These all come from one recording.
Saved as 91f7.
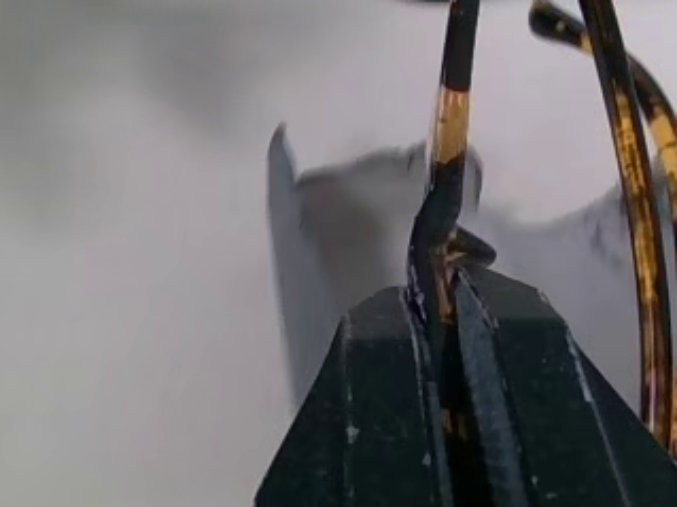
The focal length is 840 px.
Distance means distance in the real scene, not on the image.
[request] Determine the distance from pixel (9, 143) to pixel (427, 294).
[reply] Roughly 8.5 inches
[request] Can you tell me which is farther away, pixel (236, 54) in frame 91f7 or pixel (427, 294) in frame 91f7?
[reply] Pixel (236, 54) in frame 91f7
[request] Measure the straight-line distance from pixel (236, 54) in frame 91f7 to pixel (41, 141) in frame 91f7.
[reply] Roughly 3.1 inches
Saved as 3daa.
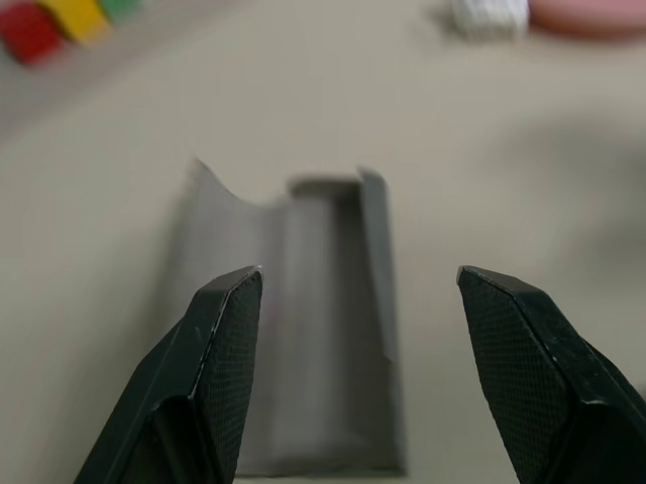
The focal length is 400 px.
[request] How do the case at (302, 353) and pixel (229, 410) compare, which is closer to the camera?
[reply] Pixel (229, 410)
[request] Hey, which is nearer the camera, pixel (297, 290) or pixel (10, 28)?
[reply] Pixel (297, 290)
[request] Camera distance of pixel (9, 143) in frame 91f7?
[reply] Roughly 10.6 inches
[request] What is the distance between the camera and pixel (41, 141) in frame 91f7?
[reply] Roughly 10.6 inches
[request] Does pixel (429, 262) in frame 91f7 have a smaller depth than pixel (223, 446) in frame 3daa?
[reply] No
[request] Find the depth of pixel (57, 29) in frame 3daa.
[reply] Roughly 14.3 inches
